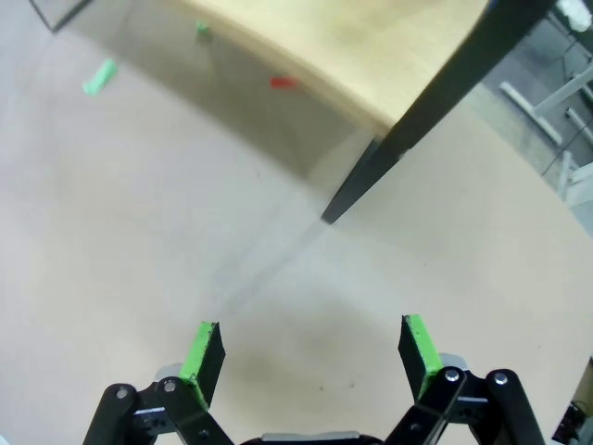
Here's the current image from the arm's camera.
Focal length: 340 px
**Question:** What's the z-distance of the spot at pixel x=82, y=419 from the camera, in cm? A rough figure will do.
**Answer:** about 23 centimeters

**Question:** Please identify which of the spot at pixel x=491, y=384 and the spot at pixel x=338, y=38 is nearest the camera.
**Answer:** the spot at pixel x=491, y=384

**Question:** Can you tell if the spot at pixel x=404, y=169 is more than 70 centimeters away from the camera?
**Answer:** no

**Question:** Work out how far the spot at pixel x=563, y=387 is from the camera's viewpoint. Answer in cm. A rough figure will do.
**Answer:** about 28 centimeters

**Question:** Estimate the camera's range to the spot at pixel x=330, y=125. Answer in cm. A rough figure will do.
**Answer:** about 29 centimeters

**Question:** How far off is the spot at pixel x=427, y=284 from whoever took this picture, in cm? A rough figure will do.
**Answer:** about 28 centimeters

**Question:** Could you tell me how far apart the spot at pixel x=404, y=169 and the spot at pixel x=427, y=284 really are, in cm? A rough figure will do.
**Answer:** about 11 centimeters

